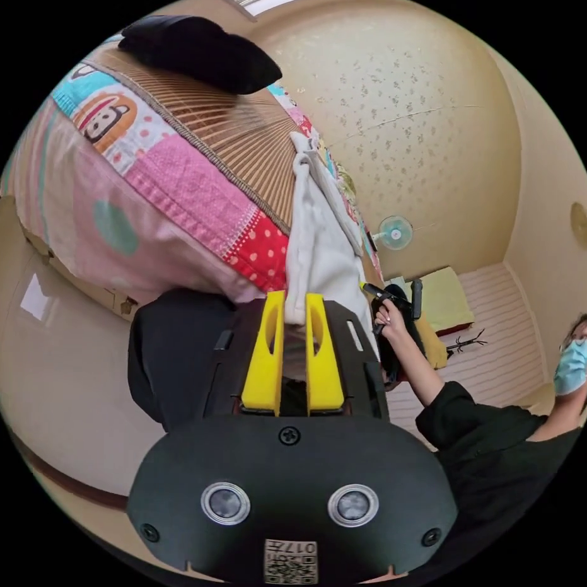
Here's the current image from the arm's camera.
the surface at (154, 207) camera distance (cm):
13.3
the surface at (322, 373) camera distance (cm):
7.3
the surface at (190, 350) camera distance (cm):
19.4
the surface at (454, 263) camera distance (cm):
255.0
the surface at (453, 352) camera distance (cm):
227.7
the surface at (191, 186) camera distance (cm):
14.9
